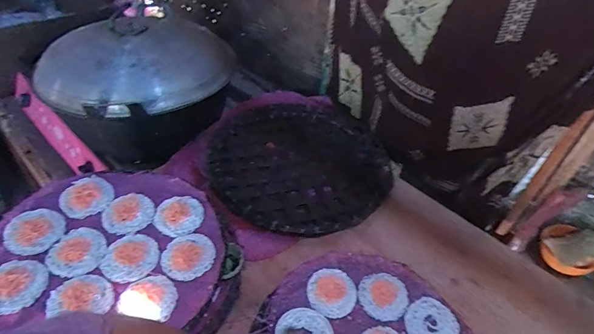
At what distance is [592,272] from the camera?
2.524 feet

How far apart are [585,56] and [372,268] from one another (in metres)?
0.465

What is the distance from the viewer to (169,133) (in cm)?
87.9

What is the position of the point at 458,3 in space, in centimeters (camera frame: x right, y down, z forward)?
(27.9, -28.3, 63.9)

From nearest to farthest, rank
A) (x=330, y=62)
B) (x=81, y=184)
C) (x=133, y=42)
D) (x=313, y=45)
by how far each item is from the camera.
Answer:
(x=81, y=184), (x=133, y=42), (x=330, y=62), (x=313, y=45)

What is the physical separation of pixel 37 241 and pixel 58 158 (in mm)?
622

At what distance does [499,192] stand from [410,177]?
0.721 ft

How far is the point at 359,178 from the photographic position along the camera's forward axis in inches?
32.51

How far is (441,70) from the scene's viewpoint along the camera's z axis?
28.42 inches

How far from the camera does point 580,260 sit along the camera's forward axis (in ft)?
2.432

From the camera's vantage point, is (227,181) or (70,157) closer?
(227,181)

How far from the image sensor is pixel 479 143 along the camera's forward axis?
0.734 m

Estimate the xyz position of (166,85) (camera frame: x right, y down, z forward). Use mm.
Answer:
(-283, -175, 798)

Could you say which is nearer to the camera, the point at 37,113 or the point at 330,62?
the point at 330,62

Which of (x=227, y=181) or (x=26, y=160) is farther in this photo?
(x=26, y=160)

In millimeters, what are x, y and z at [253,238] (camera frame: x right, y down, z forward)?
(-80, 132, 677)

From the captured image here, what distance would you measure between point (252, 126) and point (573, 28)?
64.9cm

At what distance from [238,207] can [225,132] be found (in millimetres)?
246

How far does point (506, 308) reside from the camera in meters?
0.647

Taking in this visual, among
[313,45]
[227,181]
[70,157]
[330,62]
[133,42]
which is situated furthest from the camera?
[313,45]

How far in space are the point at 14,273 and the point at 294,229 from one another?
17.00 inches

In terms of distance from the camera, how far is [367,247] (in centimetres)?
69.7

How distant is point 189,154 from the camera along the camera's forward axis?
813mm
